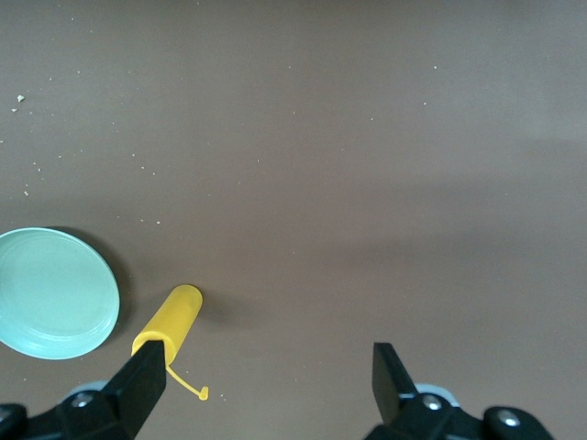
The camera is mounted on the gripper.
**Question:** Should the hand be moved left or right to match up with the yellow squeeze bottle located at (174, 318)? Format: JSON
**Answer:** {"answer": "left"}

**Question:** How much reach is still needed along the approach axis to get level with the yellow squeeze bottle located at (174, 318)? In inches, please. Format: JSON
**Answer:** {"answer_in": 10.0}

